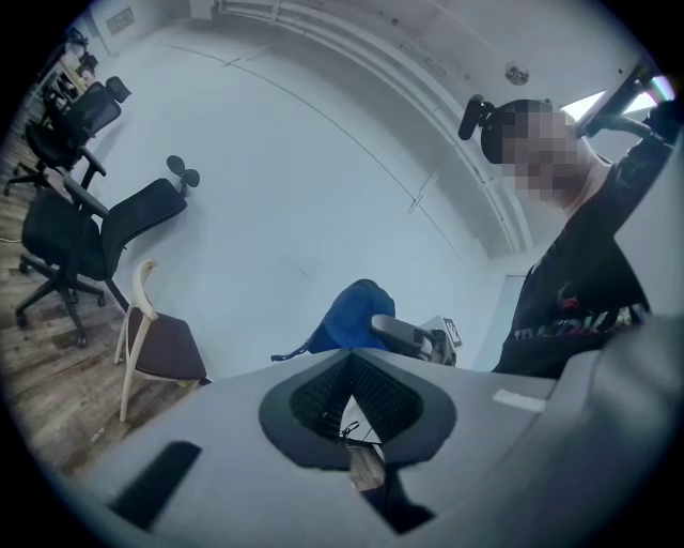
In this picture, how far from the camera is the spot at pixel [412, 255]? Around 114.9 cm
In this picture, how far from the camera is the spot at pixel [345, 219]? Around 101.0 cm
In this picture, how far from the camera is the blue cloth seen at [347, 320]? Around 16.6 cm
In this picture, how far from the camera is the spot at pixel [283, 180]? Around 90.8 cm
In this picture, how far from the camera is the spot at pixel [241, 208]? Around 84.5 cm
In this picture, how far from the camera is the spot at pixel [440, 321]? Around 22.5 cm
